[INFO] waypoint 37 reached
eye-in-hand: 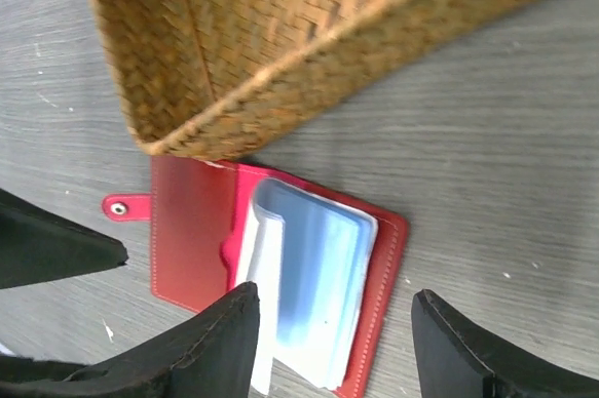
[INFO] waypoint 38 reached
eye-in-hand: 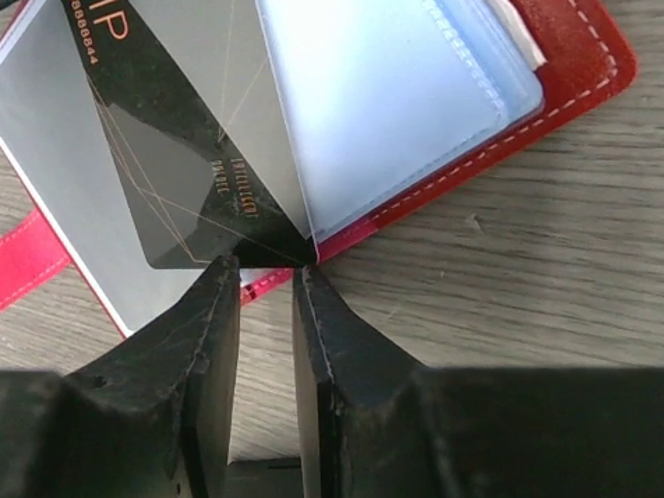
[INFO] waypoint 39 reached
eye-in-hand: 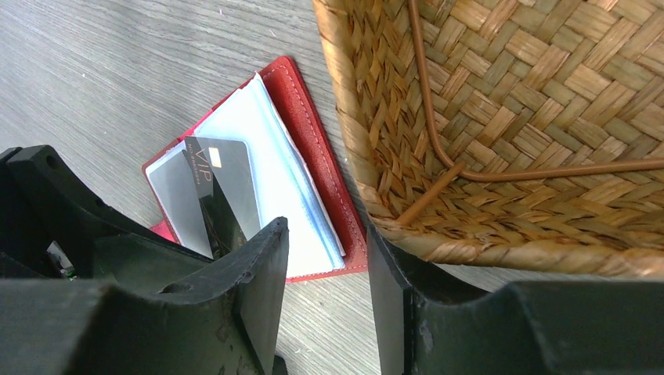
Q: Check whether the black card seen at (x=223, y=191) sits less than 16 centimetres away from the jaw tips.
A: Yes.
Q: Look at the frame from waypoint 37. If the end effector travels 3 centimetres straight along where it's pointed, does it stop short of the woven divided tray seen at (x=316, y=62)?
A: Yes.
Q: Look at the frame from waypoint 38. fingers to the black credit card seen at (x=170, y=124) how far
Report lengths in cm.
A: Approx. 4.4 centimetres.
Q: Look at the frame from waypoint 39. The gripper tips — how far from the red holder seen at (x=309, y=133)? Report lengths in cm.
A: Approx. 4.3 centimetres.
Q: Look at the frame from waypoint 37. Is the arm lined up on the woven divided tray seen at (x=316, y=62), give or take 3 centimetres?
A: No.
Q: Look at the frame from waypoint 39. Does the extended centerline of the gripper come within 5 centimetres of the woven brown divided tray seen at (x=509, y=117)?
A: No.
